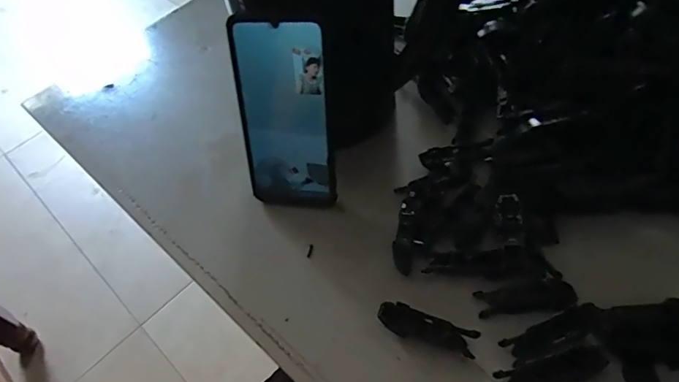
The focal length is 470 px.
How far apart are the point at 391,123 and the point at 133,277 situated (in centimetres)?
82.0

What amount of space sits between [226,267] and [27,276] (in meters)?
0.974

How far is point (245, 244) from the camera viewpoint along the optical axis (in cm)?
42.0

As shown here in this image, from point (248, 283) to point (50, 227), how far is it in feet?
3.542

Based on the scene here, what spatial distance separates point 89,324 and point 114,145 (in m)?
0.669

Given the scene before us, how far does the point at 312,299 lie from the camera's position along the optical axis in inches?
14.86

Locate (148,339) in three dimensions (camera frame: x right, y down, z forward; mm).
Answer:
(-400, 310, 955)

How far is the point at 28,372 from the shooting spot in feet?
3.168

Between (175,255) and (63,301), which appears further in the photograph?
(63,301)

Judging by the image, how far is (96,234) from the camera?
1152mm

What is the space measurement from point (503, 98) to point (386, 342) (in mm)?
255

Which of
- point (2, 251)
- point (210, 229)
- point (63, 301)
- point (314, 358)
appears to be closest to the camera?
point (314, 358)

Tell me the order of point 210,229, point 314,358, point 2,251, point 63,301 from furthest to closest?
point 2,251 > point 63,301 > point 210,229 > point 314,358

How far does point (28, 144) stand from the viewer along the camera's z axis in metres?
1.403

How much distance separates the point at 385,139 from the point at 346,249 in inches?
5.38

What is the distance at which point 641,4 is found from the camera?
0.449 metres

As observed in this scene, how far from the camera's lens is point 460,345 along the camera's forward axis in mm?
341

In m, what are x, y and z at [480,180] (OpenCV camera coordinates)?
(0.126, -0.009, 0.420)

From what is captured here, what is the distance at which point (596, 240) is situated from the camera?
374 millimetres

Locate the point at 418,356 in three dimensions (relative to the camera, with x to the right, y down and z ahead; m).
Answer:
(0.058, 0.122, 0.344)

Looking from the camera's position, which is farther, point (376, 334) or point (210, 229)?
point (210, 229)

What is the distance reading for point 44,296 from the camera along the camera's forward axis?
1051 millimetres

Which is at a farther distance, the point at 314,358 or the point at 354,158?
the point at 354,158
